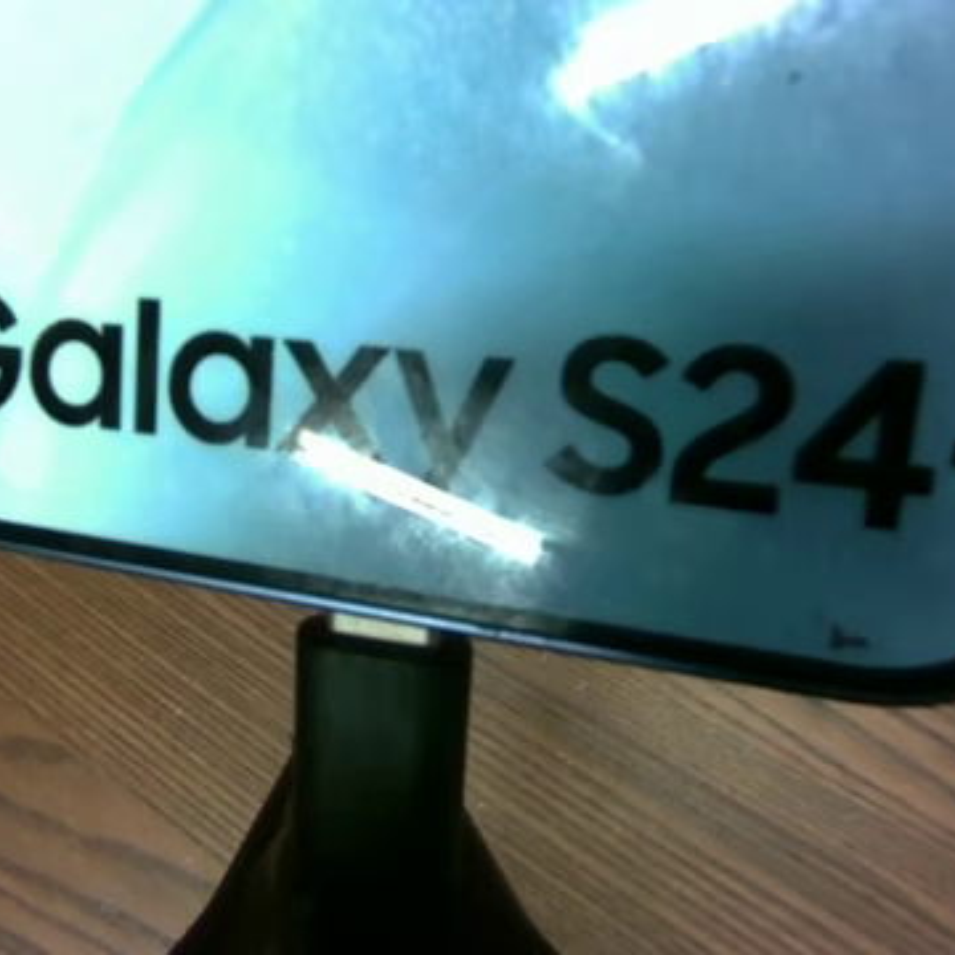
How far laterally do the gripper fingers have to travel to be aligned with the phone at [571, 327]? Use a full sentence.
To line the gripper up with the phone at [571, 327], it needs to move 13 mm to the right.

